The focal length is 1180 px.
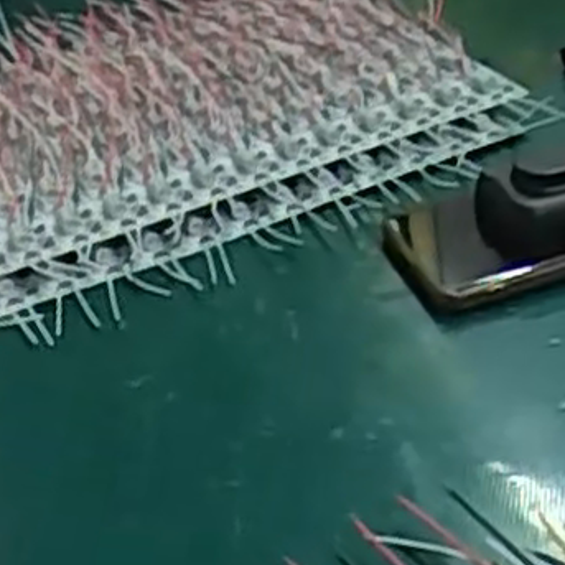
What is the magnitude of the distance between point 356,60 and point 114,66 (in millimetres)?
147

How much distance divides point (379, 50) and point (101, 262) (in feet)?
0.696

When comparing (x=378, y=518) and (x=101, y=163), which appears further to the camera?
(x=101, y=163)

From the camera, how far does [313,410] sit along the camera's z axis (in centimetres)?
42.9

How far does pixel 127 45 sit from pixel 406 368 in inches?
13.40

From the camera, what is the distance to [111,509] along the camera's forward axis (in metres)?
0.402

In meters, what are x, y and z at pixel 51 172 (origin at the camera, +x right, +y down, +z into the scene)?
(-0.113, -0.054, 0.586)

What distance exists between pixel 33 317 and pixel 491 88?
25.8 cm

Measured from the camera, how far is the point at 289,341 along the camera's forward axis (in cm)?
46.8

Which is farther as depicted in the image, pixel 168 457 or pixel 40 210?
pixel 40 210

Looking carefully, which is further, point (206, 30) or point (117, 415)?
point (206, 30)

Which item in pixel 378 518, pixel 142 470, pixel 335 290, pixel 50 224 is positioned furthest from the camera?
pixel 50 224

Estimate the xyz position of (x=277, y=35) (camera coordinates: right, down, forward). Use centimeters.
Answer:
(-0.3, -14.3, 67.8)

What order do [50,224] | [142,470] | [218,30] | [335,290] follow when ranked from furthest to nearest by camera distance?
1. [218,30]
2. [50,224]
3. [335,290]
4. [142,470]

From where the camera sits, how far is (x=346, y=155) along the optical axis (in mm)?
568

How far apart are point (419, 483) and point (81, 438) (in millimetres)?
127

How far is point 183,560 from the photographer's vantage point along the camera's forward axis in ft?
1.236

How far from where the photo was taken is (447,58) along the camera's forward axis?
2.057ft

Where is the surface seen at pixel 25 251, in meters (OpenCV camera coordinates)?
(-0.115, -0.014, 0.535)

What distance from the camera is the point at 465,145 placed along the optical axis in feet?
1.877

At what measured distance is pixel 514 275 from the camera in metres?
0.473

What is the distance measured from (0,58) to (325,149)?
250mm

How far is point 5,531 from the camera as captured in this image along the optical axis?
1.311ft
